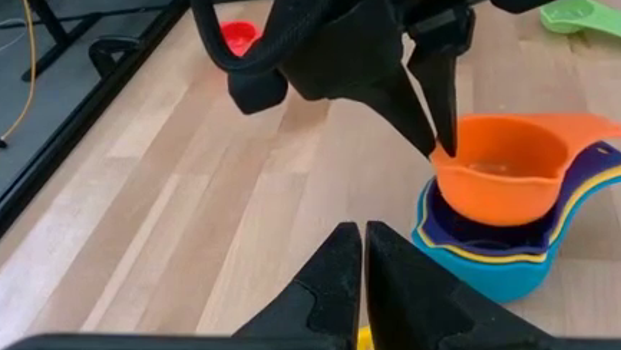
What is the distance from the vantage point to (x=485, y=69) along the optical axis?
46.6cm

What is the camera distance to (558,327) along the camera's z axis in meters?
0.277

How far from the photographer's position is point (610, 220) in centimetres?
31.9

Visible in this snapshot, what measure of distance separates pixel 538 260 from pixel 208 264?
0.779 feet

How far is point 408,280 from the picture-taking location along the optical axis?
76 millimetres

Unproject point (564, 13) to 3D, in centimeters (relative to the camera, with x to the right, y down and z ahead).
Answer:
(26.4, -16.8, 47.1)

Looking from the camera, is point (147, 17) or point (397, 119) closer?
point (397, 119)

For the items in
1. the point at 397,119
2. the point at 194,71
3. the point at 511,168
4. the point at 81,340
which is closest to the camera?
the point at 81,340

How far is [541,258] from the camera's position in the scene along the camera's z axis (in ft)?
0.820

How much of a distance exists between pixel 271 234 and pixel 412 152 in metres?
0.141

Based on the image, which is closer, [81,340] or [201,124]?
[81,340]

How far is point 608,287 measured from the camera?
0.287 m

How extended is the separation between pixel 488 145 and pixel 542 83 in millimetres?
200

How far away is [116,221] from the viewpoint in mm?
429

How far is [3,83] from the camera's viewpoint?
2882 millimetres

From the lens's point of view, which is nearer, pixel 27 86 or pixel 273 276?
pixel 273 276

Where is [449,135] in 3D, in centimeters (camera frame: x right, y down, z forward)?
(7.7, -2.2, 25.7)

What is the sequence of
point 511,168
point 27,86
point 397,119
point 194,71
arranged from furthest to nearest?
point 27,86 > point 194,71 > point 511,168 > point 397,119

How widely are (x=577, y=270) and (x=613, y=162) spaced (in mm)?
73

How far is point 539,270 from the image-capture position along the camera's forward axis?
25.5 centimetres

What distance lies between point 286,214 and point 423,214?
0.454ft

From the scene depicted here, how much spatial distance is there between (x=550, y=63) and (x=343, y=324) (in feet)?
1.547

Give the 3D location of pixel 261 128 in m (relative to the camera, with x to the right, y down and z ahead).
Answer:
(-0.050, -0.048, 0.480)
